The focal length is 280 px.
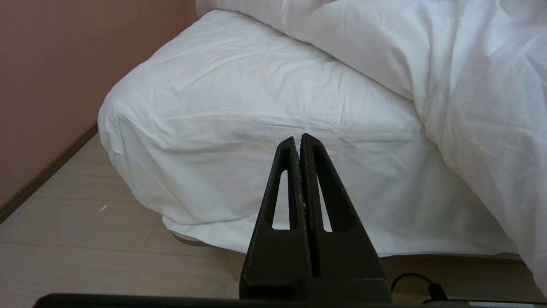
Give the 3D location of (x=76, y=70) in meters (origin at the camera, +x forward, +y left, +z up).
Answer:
(1.274, 0.918, 0.402)

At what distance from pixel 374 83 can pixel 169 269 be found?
0.738m

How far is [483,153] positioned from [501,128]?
2.9 centimetres

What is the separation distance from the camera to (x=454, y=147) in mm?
318

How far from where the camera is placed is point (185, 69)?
0.474 meters

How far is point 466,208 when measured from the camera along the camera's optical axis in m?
0.412

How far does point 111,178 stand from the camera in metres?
1.115

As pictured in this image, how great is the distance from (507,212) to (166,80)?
1.586 feet

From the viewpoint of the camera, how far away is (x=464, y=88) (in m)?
0.295

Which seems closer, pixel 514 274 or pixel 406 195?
pixel 406 195

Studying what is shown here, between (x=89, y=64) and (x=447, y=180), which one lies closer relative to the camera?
(x=447, y=180)

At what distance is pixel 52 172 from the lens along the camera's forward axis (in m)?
1.155

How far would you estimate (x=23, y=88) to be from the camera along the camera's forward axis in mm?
1036

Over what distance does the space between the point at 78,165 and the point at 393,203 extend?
50.45 inches

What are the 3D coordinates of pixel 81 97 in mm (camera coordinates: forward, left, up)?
(1304, 916, 284)

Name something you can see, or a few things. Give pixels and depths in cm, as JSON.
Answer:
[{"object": "floor strip", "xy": [64, 240], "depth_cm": 89.9}]

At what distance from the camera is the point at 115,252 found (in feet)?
2.801

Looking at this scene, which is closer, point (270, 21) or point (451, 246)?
point (451, 246)
